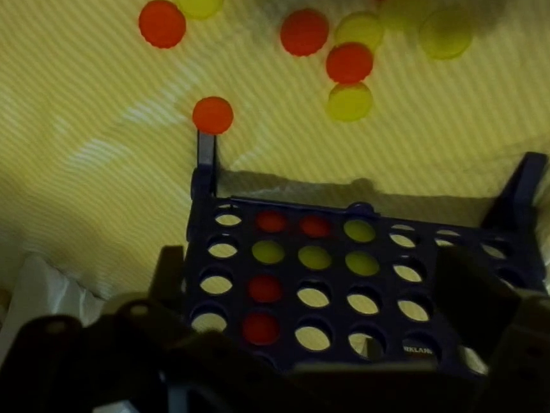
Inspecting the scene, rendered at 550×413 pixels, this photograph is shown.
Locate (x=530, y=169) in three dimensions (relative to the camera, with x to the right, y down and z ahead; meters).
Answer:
(0.195, -0.028, 0.384)

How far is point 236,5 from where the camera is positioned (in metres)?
0.31

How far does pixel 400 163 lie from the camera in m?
0.39

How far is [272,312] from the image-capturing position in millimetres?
317

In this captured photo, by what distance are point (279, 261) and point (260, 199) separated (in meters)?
0.06

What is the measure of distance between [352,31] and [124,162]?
0.722 feet

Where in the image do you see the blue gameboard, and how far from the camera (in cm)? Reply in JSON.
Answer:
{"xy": [290, 271], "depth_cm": 34.1}

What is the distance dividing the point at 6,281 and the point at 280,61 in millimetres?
439

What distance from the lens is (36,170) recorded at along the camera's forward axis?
1.366 feet

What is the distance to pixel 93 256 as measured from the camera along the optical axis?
1.645ft

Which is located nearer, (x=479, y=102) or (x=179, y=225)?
(x=479, y=102)

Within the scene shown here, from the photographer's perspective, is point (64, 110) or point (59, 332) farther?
point (64, 110)

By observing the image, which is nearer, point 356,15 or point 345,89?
point 356,15

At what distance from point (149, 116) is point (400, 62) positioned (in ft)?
0.64

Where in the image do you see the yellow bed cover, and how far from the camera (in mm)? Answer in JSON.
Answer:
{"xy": [69, 161], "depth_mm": 408}

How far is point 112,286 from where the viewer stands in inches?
21.39

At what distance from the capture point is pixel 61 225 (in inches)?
18.47

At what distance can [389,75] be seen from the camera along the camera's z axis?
0.34m

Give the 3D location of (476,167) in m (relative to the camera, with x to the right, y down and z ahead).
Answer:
(0.159, -0.031, 0.391)
